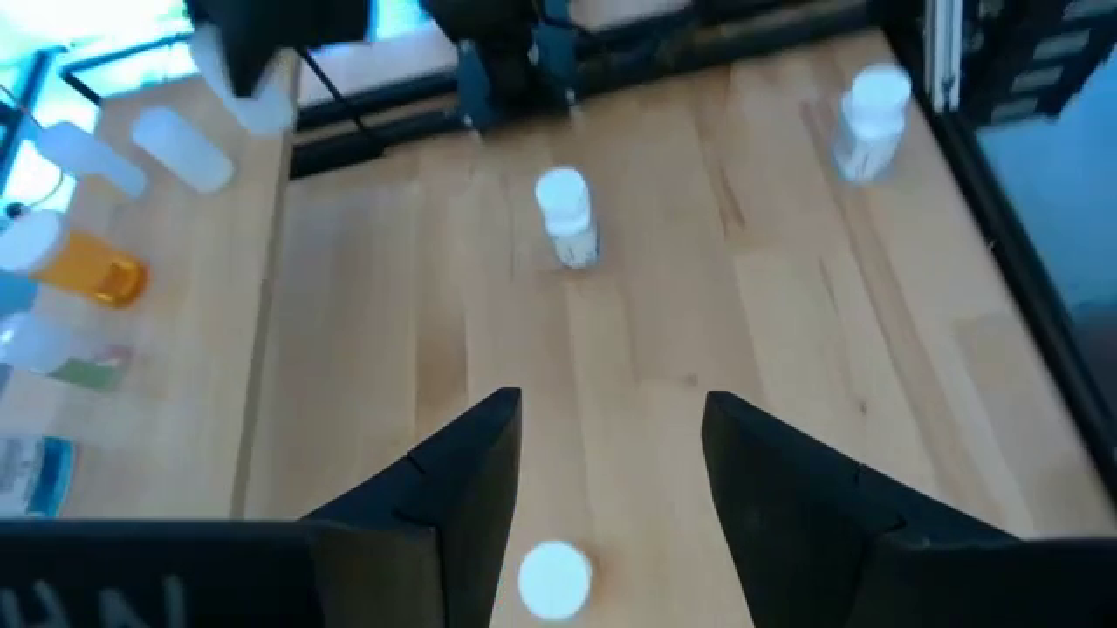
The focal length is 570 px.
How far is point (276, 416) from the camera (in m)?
0.51
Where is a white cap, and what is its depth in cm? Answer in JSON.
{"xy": [555, 569], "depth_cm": 34.7}
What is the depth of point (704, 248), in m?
0.48
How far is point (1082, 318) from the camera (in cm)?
40.4
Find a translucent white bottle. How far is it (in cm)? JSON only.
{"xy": [164, 133], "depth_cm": 37.8}
